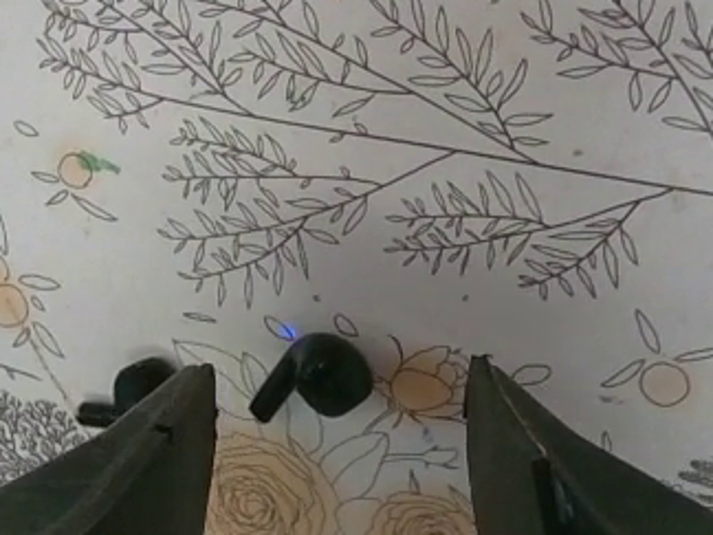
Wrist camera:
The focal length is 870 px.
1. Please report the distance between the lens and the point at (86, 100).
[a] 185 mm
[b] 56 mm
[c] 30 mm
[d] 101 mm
[a]
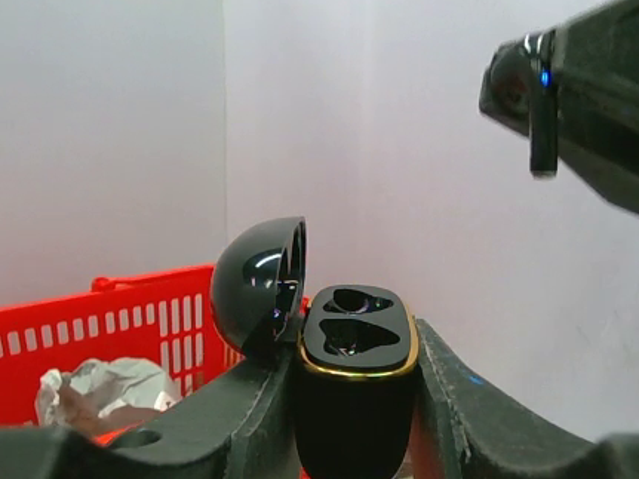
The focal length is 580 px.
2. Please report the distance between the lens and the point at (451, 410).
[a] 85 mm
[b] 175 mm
[a]
